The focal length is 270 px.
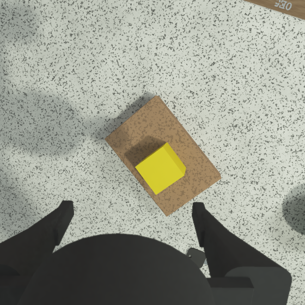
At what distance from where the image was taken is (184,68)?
0.317 meters

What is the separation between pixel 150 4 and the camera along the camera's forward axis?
31.2cm

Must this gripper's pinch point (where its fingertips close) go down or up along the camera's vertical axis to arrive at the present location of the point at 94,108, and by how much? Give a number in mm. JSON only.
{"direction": "up", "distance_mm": 92}

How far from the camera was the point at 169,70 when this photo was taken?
0.321m

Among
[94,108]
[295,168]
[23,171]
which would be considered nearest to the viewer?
[295,168]

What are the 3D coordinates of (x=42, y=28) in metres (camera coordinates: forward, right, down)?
(0.339, -0.139, -0.156)

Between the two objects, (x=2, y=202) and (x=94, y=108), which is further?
(x=2, y=202)

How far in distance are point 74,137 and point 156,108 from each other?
0.123 meters

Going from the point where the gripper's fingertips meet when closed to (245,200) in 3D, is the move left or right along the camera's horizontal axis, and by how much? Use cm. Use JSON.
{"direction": "right", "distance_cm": 12.6}

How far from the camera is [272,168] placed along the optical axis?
31.9 centimetres

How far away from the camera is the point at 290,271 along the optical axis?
0.336m

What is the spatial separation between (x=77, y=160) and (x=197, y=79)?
0.613 ft

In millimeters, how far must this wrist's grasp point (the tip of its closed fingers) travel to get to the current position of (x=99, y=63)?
224

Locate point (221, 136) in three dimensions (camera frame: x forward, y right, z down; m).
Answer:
(0.323, 0.082, -0.019)

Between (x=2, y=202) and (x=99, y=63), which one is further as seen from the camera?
(x=2, y=202)

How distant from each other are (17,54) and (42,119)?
3.46 inches

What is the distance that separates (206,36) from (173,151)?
0.447 feet

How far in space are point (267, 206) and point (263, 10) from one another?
224 millimetres

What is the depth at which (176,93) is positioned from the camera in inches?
12.75

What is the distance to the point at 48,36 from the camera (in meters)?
0.340

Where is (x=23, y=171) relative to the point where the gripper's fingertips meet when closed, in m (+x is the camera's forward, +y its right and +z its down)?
(0.205, -0.168, -0.009)

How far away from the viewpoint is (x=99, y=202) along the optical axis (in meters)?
0.365

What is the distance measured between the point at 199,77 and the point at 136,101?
0.265 feet

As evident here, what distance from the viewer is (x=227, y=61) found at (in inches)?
12.13

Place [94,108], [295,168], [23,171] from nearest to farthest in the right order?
[295,168] < [94,108] < [23,171]

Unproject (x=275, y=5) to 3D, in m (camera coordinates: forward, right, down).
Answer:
(0.882, 0.401, -0.479)
